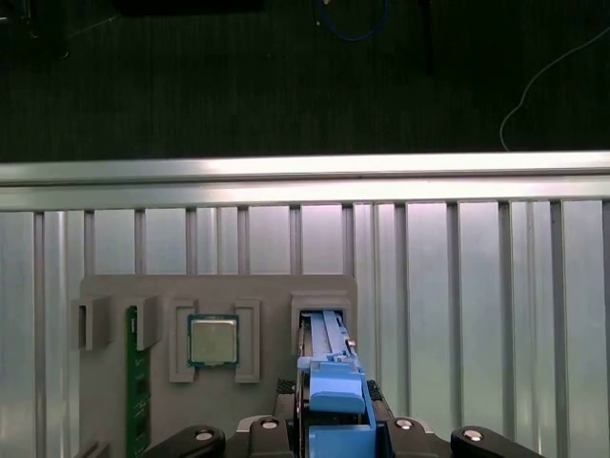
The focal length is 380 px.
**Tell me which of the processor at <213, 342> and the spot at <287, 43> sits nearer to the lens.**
the processor at <213, 342>

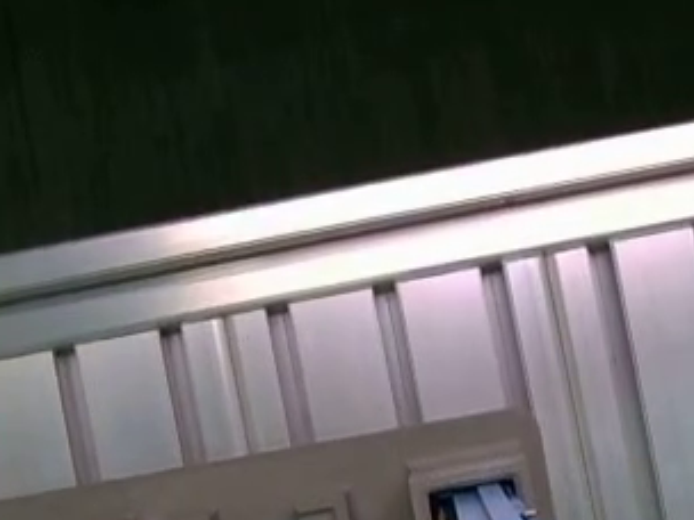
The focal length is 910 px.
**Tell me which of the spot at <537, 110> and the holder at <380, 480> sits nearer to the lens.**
the holder at <380, 480>

